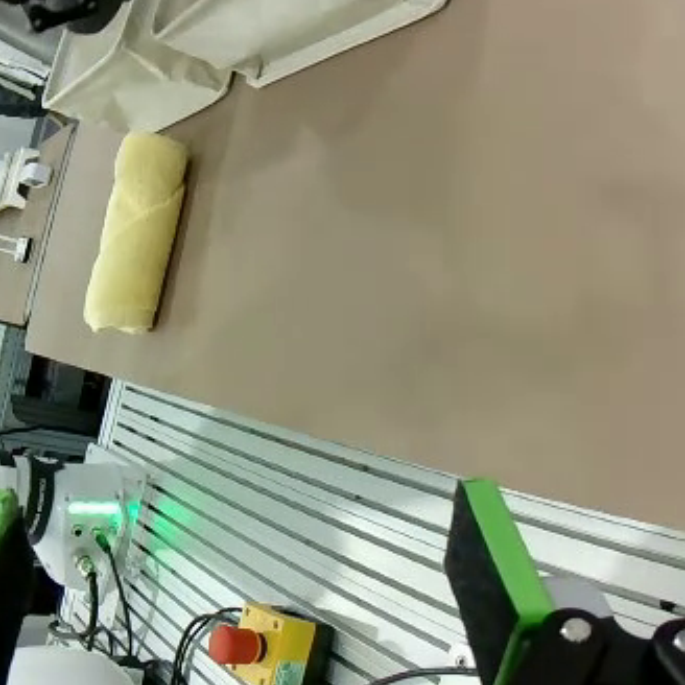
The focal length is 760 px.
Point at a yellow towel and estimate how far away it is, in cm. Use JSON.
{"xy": [124, 293], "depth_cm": 77.6}
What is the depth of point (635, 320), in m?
0.34
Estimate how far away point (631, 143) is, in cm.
36.2
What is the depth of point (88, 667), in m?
0.33
